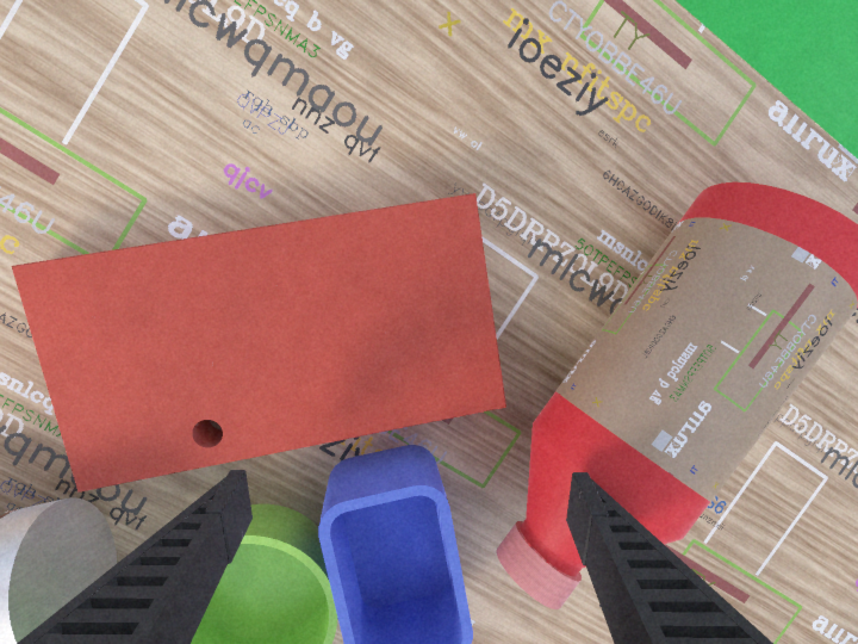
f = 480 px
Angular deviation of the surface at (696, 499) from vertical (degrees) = 70
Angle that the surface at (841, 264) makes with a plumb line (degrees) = 89
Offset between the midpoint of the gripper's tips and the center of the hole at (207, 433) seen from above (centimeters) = 7
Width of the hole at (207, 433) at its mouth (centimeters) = 1
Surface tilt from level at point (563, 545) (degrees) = 39
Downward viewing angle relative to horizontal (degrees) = 80
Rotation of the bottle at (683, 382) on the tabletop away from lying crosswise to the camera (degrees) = 55
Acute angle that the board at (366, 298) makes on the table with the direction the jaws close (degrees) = 10
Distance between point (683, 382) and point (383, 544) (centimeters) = 14
